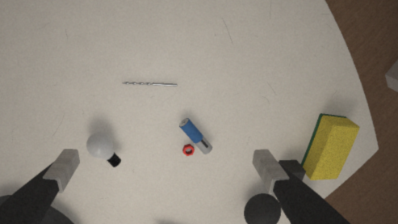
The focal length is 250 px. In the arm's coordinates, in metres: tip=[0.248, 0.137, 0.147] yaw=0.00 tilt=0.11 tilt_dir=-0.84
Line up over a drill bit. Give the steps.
Drill bit: at (153, 83)
Where the gripper would land: (155, 79)
Offset right in the picture ~ -0.003 m
Offset up in the picture ~ -0.004 m
Picture right, in the arm's axes = (cos(yaw), sin(yaw)) = (cos(0.00), sin(0.00)) = (1.000, 0.000)
Picture up, in the arm's axes = (-sin(yaw), cos(yaw)) = (0.000, 1.000)
Move = offset right * picture right + offset up * picture up = -0.003 * (1.000, 0.000) + (-0.004) * (0.000, 1.000) = (-0.003, -0.004) m
Target = tip + move = (0.248, 0.137) + (-0.003, -0.004) = (0.245, 0.133) m
Length of the move = sqrt((-0.003)**2 + (-0.004)**2) = 0.005 m
Already lined up (within 0.02 m)? 0.005 < 0.02, so yes
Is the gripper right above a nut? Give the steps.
Nut: at (188, 152)
Where the gripper would land: (155, 79)
Offset right in the picture ~ 0.039 m
Offset up in the picture ~ -0.093 m
Picture right, in the arm's axes = (cos(yaw), sin(yaw)) = (cos(0.00), sin(0.00)) = (1.000, 0.000)
Picture up, in the arm's axes = (-sin(yaw), cos(yaw)) = (0.000, 1.000)
Move = offset right * picture right + offset up * picture up = 0.039 * (1.000, 0.000) + (-0.093) * (0.000, 1.000) = (0.039, -0.093) m
Target = tip + move = (0.248, 0.137) + (0.039, -0.093) = (0.287, 0.044) m
Length of the move = sqrt(0.039**2 + (-0.093)**2) = 0.101 m
Lined up (within 0.02 m)? 0.101 >= 0.02, so no
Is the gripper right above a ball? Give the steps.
Ball: at (262, 212)
Where the gripper would land: (155, 79)
Offset right in the picture ~ 0.141 m
Offset up in the picture ~ -0.171 m
Picture right, in the arm's axes = (cos(yaw), sin(yaw)) = (cos(0.00), sin(0.00)) = (1.000, 0.000)
Picture up, in the arm's axes = (-sin(yaw), cos(yaw)) = (0.000, 1.000)
Move = offset right * picture right + offset up * picture up = 0.141 * (1.000, 0.000) + (-0.171) * (0.000, 1.000) = (0.141, -0.171) m
Target = tip + move = (0.248, 0.137) + (0.141, -0.171) = (0.389, -0.034) m
Length of the move = sqrt(0.141**2 + (-0.171)**2) = 0.222 m
Lined up (within 0.02 m)? 0.222 >= 0.02, so no
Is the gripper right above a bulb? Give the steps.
Bulb: at (103, 148)
Where the gripper would land: (155, 79)
Offset right in the picture ~ -0.061 m
Offset up in the picture ~ -0.067 m
Picture right, in the arm's axes = (cos(yaw), sin(yaw)) = (cos(0.00), sin(0.00)) = (1.000, 0.000)
Picture up, in the arm's axes = (-sin(yaw), cos(yaw)) = (0.000, 1.000)
Move = offset right * picture right + offset up * picture up = -0.061 * (1.000, 0.000) + (-0.067) * (0.000, 1.000) = (-0.061, -0.067) m
Target = tip + move = (0.248, 0.137) + (-0.061, -0.067) = (0.187, 0.070) m
Length of the move = sqrt((-0.061)**2 + (-0.067)**2) = 0.091 m
Lined up (within 0.02 m)? 0.091 >= 0.02, so no
